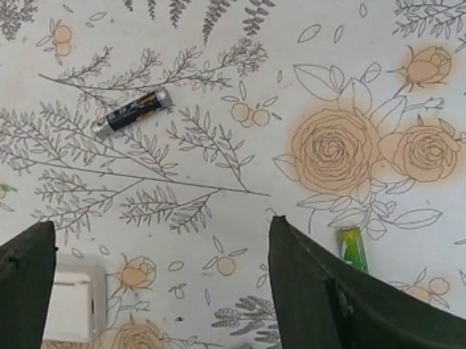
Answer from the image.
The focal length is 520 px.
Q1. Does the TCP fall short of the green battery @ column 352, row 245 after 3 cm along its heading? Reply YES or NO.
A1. YES

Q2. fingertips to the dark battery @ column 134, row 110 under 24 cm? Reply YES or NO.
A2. YES

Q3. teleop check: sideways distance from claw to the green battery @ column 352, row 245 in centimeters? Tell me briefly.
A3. 8.6 cm right, more or less.

